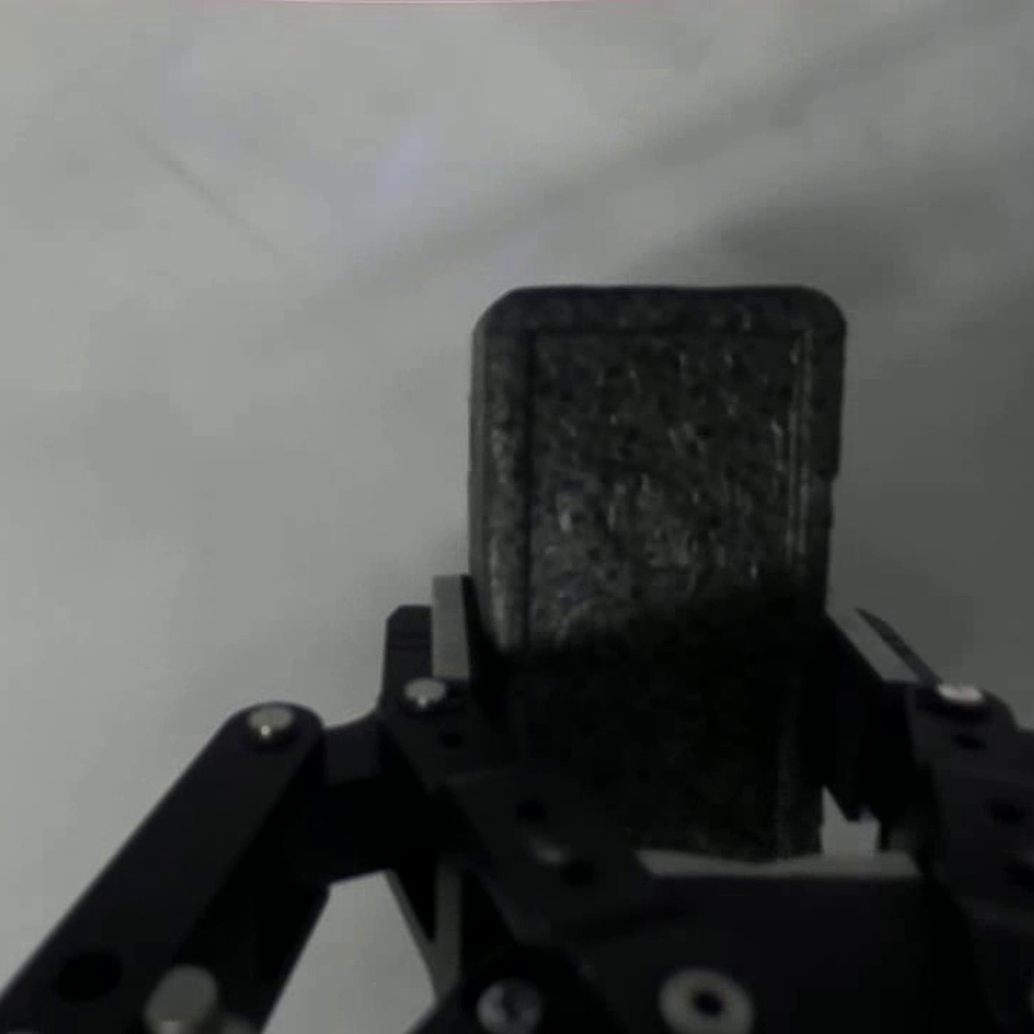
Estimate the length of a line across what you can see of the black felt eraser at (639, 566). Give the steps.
Real size ~ 4.9 cm
Endpoints: (471, 558), (826, 576)
Apparent size = sqrt((826 - 471)**2 + (576 - 558)**2) = 355 px
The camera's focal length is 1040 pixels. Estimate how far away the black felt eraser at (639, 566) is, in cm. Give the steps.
Distance from the camera = focal length * real size / apparent size = 1040 * 4.9 / 355 = 14.4 cm
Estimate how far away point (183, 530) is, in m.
0.202
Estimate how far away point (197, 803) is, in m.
0.103
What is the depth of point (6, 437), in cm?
18.8
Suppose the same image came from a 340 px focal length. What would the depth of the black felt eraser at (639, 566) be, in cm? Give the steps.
Distance from the camera = focal length * real size / apparent size = 340 * 4.9 / 355 = 4.7 cm
